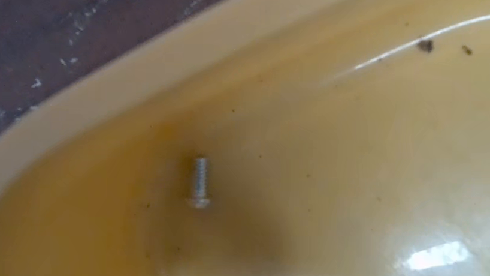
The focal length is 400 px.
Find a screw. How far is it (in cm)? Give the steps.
Position in the image: (199, 201)
Endpoints: (198, 157), (198, 209)
Apparent span = 209 − 157 = 52 px
Real span ≈ 1.5 cm
Distance from the camera = focal length × real span / apparent span = 400 × 1.5 / 52 = 11.5 cm
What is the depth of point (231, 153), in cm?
11.7
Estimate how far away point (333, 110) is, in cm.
11.2
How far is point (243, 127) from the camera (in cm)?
11.6
